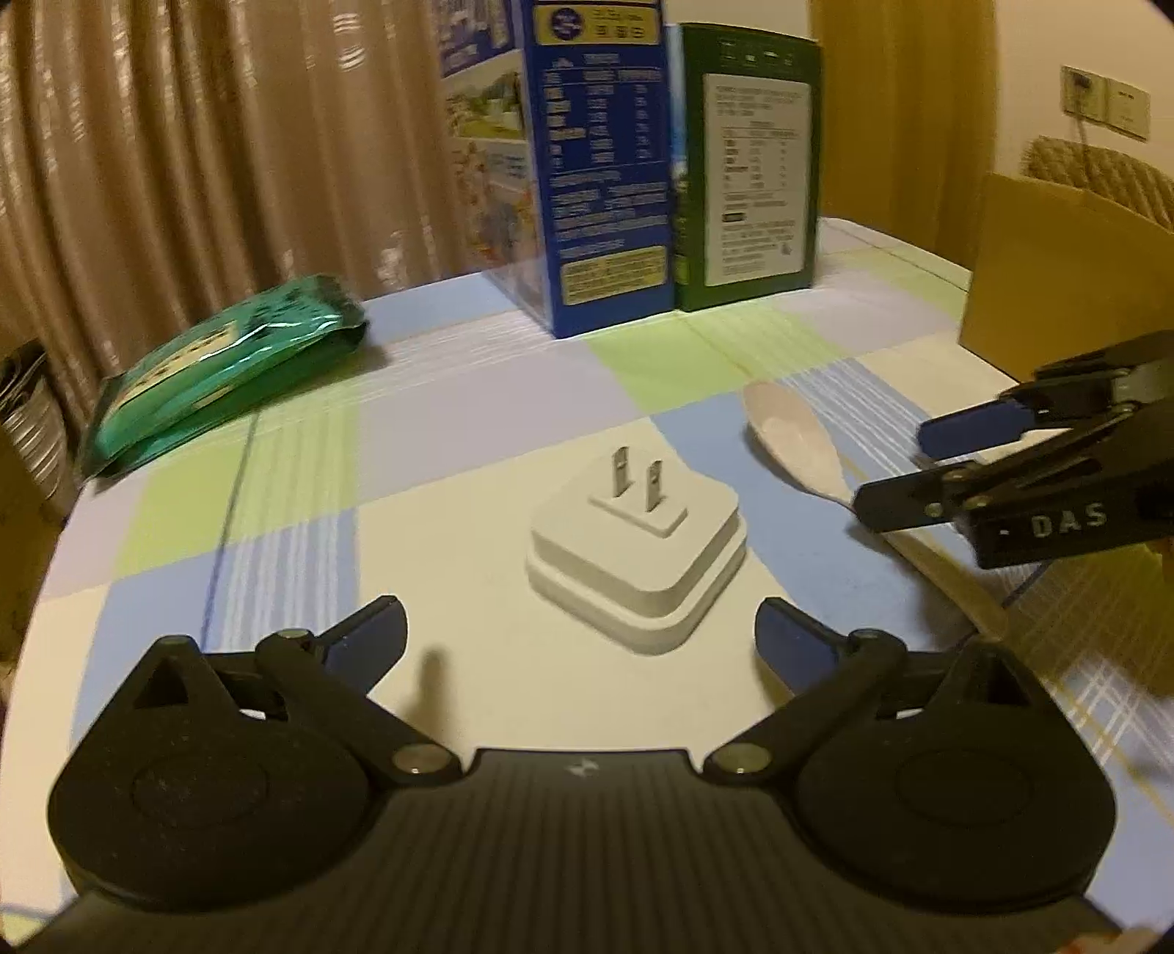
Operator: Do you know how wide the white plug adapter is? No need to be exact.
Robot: 6 cm
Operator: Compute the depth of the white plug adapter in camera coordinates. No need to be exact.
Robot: 17 cm
